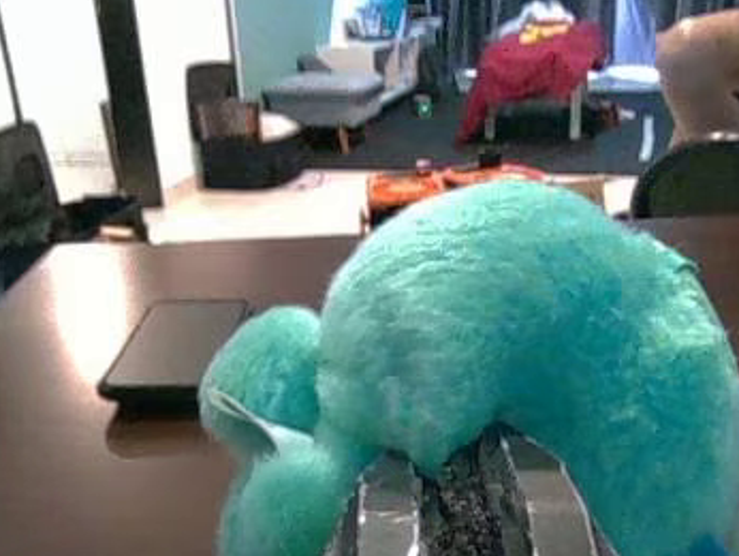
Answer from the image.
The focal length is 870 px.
[INFO] point-to-point distance the surface at (419, 334)–the surface at (456, 234) (cm): 1.8
[INFO] the surface at (419, 334)/the surface at (69, 495) farther from lens: surface at (69, 495)
[INFO] closer: the surface at (58, 420) or the surface at (456, 234): surface at (456, 234)
[INFO] depth to the surface at (426, 182) (cm): 62.1
[INFO] depth to the surface at (357, 291) (cm): 12.1
